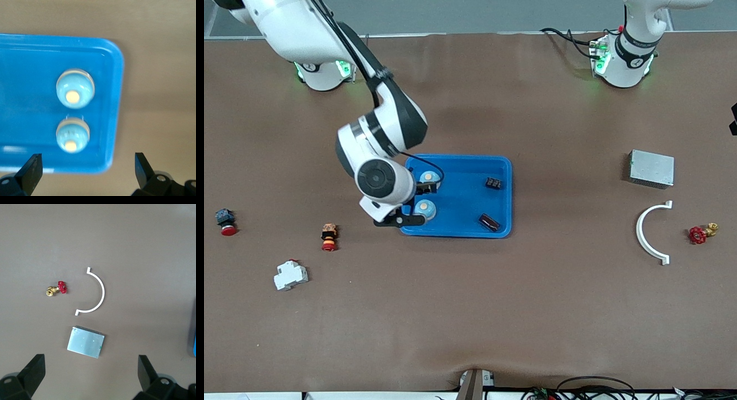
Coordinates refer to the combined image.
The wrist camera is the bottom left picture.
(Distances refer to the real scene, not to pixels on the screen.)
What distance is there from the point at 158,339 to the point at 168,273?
275 mm

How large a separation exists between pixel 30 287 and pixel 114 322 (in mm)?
373

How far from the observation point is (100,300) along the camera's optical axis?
2.120ft

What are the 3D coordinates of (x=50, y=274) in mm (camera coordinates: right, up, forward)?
(-192, 110, 645)

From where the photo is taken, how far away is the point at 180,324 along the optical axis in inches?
25.22

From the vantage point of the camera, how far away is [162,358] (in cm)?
65.7

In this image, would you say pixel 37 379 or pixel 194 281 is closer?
pixel 37 379

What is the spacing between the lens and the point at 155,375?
4.47 inches

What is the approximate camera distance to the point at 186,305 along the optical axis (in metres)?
0.632

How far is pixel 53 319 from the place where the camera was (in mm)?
662

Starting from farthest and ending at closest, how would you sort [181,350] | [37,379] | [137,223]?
1. [181,350]
2. [137,223]
3. [37,379]

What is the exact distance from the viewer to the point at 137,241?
617 millimetres

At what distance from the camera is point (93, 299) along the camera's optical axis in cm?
64.7

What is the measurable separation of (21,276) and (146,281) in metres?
0.504

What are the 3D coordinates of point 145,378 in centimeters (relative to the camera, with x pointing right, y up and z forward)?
(3.8, -6.1, 12.5)

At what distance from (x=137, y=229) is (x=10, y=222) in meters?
0.502

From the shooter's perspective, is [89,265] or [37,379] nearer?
[37,379]
